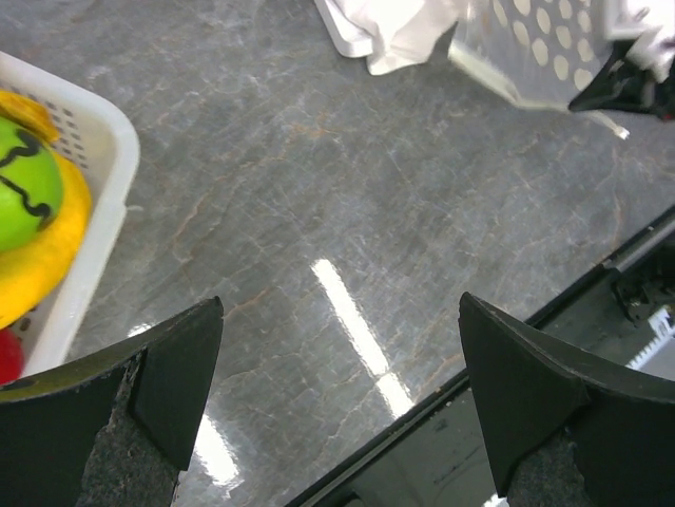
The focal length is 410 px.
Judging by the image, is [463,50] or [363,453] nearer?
[363,453]

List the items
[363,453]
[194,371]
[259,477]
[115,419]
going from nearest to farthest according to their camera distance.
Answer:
1. [115,419]
2. [194,371]
3. [259,477]
4. [363,453]

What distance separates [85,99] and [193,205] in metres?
0.13

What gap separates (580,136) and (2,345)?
0.65 m

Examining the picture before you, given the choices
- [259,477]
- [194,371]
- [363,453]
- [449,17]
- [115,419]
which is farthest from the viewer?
[449,17]

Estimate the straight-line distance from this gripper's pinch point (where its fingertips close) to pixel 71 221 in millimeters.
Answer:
240

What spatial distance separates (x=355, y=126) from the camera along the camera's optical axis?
0.44m

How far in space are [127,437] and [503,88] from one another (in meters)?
0.53

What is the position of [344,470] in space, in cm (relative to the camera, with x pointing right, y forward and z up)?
(0.1, 40.1, -21.0)

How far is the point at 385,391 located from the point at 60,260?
1.007ft

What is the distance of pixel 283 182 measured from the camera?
0.41 m

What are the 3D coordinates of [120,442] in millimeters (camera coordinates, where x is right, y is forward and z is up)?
(-45, 82, -38)

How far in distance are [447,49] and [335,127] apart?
182 millimetres

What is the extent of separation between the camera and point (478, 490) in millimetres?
443

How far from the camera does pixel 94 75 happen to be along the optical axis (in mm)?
360

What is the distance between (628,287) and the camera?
0.54 meters

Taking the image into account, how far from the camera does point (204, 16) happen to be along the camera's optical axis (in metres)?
0.40

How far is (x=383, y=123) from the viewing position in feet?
1.48

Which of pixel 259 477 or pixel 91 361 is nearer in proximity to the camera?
pixel 91 361

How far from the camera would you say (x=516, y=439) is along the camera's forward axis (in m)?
0.10

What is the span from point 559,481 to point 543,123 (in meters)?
0.54

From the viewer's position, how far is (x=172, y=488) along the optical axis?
10.7 cm

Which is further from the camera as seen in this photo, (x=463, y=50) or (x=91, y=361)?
(x=463, y=50)

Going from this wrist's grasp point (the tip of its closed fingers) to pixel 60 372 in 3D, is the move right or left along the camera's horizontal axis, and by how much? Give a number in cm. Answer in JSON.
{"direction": "left", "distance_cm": 5.6}

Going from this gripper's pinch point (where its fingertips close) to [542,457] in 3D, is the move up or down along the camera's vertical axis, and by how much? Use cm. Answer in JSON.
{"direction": "down", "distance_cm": 2.4}

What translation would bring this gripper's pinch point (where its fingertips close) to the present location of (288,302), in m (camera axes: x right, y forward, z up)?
(-0.051, 0.248, -0.027)

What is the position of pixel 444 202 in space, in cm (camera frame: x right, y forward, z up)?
(11.4, 46.6, 5.9)
